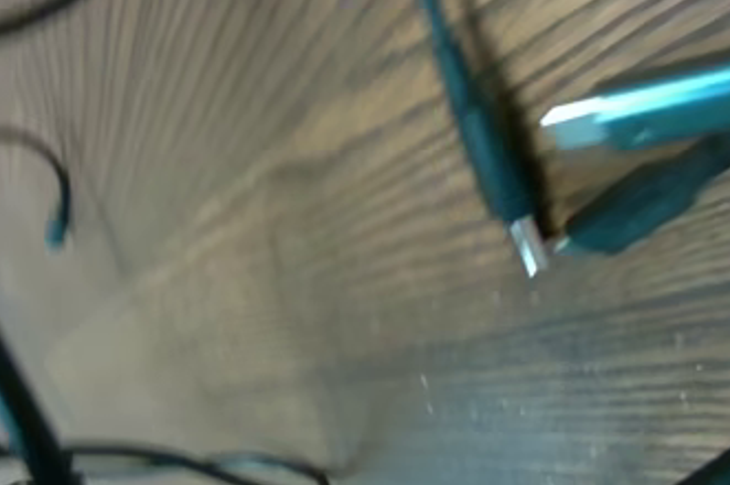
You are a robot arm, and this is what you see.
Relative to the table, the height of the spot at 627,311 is 0 centimeters.
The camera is 11 centimeters above the table.
